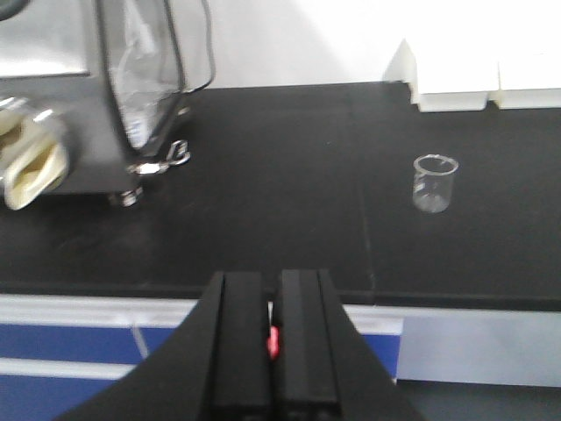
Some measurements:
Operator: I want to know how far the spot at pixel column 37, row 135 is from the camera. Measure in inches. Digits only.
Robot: 24.6
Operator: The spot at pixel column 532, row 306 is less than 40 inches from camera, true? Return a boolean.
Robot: True
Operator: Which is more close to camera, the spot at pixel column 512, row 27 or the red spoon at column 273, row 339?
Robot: red spoon at column 273, row 339
